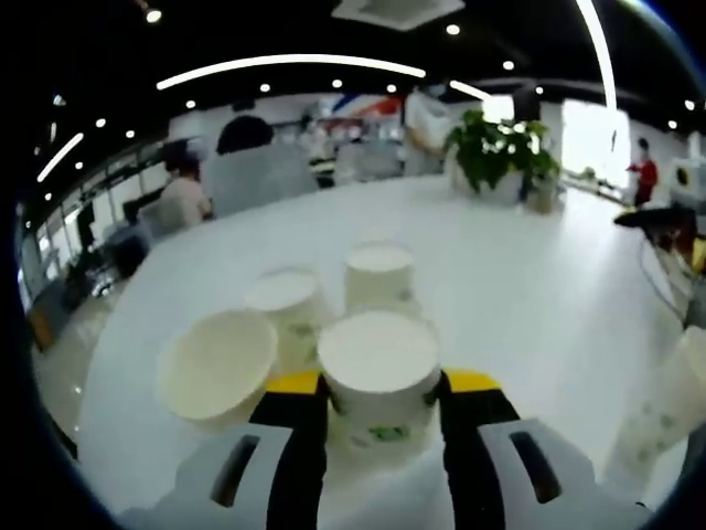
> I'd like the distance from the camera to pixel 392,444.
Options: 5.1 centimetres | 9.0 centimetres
9.0 centimetres
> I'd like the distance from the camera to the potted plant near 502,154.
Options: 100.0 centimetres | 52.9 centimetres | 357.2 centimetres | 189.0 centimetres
52.9 centimetres
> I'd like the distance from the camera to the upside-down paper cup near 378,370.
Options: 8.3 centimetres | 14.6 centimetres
8.3 centimetres
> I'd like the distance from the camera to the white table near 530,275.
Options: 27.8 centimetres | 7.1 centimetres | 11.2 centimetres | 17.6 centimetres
27.8 centimetres
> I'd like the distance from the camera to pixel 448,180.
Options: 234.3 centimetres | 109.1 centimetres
109.1 centimetres
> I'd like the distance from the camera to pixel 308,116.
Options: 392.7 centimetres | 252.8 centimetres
392.7 centimetres
